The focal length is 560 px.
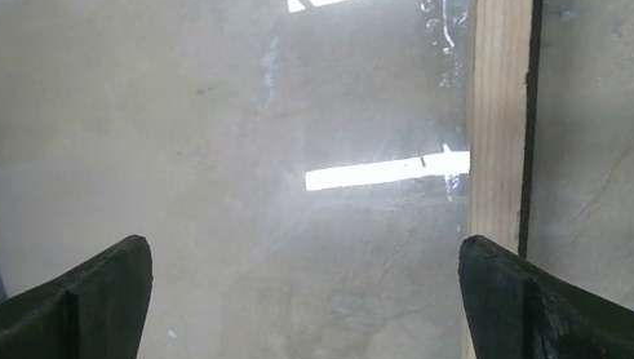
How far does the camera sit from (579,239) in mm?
177

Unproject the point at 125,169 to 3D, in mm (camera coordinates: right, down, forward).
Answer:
(-90, -4, 263)

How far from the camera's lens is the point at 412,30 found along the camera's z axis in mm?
177

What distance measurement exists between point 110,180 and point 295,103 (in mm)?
115

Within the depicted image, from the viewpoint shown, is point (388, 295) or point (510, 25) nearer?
point (510, 25)

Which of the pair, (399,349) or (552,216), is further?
(399,349)

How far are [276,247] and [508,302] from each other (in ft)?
0.445

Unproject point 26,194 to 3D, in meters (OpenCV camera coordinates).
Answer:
(-0.161, 0.008, 0.308)

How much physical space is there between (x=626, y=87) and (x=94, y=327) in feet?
0.486

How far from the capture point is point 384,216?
207 millimetres

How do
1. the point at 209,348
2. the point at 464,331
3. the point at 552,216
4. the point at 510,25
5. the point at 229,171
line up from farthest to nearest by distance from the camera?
the point at 209,348 → the point at 229,171 → the point at 464,331 → the point at 552,216 → the point at 510,25

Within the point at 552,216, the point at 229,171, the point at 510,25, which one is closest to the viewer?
the point at 510,25

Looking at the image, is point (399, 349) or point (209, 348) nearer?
point (399, 349)

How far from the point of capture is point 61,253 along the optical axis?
0.314 m

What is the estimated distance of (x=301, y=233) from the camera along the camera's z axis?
22.8 cm

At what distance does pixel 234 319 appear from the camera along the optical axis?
0.267 metres

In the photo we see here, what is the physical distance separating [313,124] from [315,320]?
8.9 centimetres

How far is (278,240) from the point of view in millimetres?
236

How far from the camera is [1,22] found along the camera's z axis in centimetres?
26.5

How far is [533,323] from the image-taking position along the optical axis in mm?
101

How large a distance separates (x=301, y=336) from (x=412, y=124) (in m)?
0.115

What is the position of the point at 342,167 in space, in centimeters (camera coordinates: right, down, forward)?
(0.9, -0.4, 20.8)

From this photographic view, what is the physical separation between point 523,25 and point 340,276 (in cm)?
11.9
